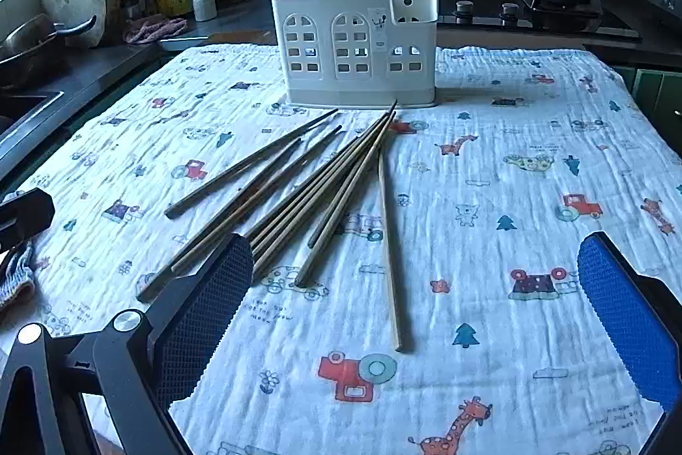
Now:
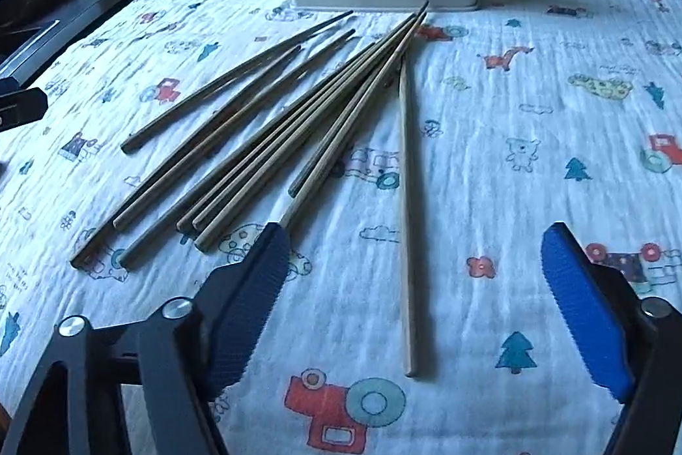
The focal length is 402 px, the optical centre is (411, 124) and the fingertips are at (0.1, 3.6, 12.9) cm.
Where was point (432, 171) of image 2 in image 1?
[404, 228]
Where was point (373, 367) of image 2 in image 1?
[374, 347]
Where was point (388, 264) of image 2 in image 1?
[379, 286]
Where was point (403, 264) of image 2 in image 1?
[389, 286]
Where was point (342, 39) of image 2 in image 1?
[332, 133]
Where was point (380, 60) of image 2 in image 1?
[363, 151]
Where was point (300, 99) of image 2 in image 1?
[306, 181]
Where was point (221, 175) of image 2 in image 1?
[255, 235]
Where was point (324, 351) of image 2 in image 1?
[342, 341]
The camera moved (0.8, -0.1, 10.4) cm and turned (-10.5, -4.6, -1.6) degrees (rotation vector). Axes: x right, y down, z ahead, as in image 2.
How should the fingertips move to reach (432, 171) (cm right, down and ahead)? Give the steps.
In image 1: (404, 228)
Lens distortion: too large to triangulate
Depth ≈ 21.6 cm
Right of the camera = (x − centre x) × depth ÷ focal length = (432 − 411) × 21.6 ÷ 402 = 1.1 cm
Down from the camera = (y − centre y) × depth ÷ focal length = (171 − 124) × 21.6 ÷ 402 = 2.5 cm
Offset = (right, down, depth) − fingertips = (1.1, 2.5, 21.6) − (0.1, 3.6, 12.9) = (1.0, -1.1, 8.7) cm
Between the fingers? no
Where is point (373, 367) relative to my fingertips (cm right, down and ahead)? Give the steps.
In image 1: (374, 347)
Lens distortion: significant, but it mostly cancels in the depth
Corrected for the turn = (374, 347) rotated by (10.5, 4.6, 1.6) degrees = (403, 257)
Shift in y = 257 − 367 = -110 px
Pixels from centre = 257 − 124 = 133 px
Depth = (focal length × move down − pixels from centre × move ahead) ÷ shift = (402 × (-0.1) − 133 × 10.4) ÷ (-110) = (-40.2 − 1383.2) ÷ (-110) = -1423.4 ÷ (-110) = 12.9 cm
Right of the camera ≈ -1.4 cm
Down from the camera ≈ 9.0 cm
Offset = (right, down, depth) − fingertips = (-1.4, 9.0, 12.9) − (0.1, 3.6, 12.9) = (-1.5, 5.4, 0.0) cm
Between the fingers? no
